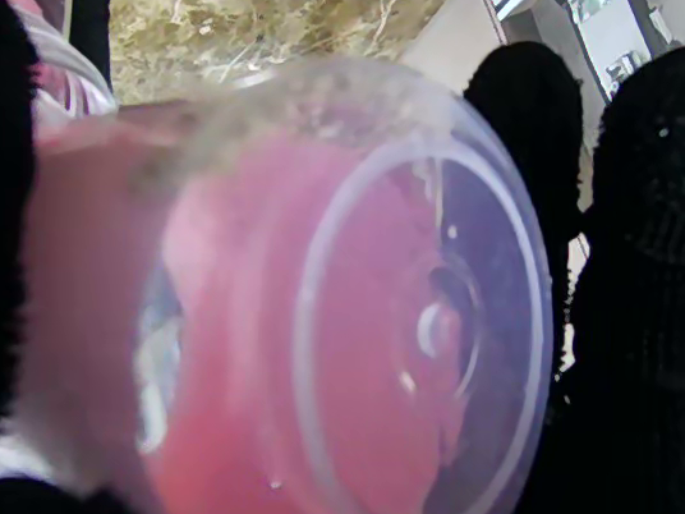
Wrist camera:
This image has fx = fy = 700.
<question>By what amount is the spot at pixel x=196, y=0 deeper than the spot at pixel x=81, y=238?
A) 527 mm
B) 288 mm</question>
<answer>A</answer>
<question>Quick one: depth of the spot at pixel x=541, y=4?
A) 1882 mm
B) 1189 mm
C) 2977 mm
D) 752 mm</question>
<answer>D</answer>
<question>Depth comparison between the spot at pixel x=46, y=271 and the spot at pixel x=171, y=35: which is farther?
A) the spot at pixel x=46, y=271
B) the spot at pixel x=171, y=35</question>
<answer>B</answer>
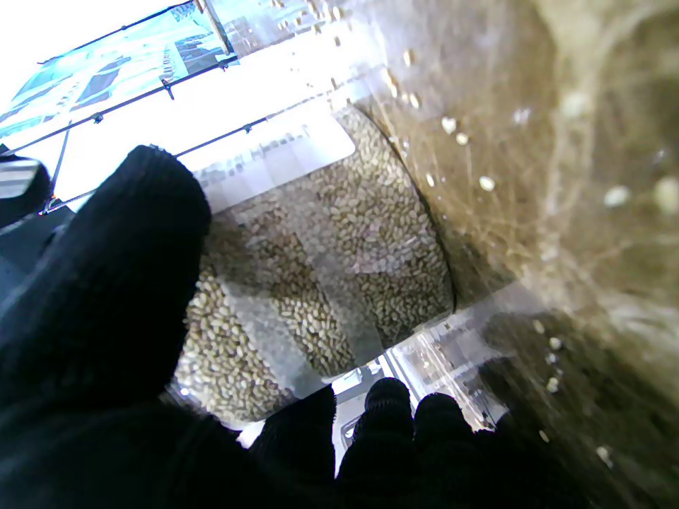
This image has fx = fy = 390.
<question>By what amount is the spot at pixel x=45, y=30 deeper than the spot at pixel x=213, y=322?
A) 5762 mm
B) 1351 mm
C) 654 mm
D) 2790 mm</question>
<answer>D</answer>
<question>Quick one: depth of the spot at pixel x=276, y=145?
A) 364 mm
B) 244 mm
C) 110 mm
D) 163 mm</question>
<answer>C</answer>
<question>Depth comparison between the spot at pixel x=269, y=241 and the spot at pixel x=608, y=457: which is farther?
A) the spot at pixel x=608, y=457
B) the spot at pixel x=269, y=241</question>
<answer>B</answer>
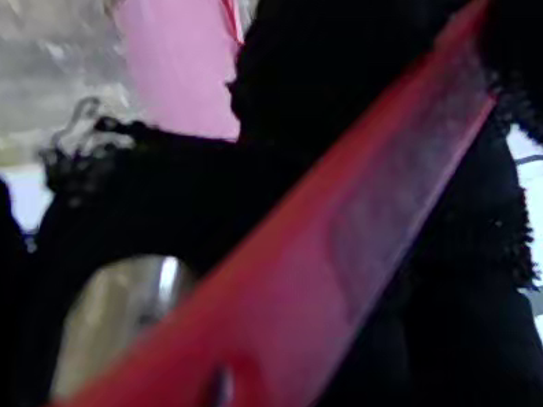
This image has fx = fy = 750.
<question>Quick one: depth of the spot at pixel x=65, y=269?
A) 147 mm
B) 45 mm
C) 99 mm
D) 67 mm</question>
<answer>D</answer>
<question>Depth comparison between the spot at pixel x=324, y=263 and the spot at pixel x=58, y=21: which is farther?
A) the spot at pixel x=324, y=263
B) the spot at pixel x=58, y=21</question>
<answer>B</answer>
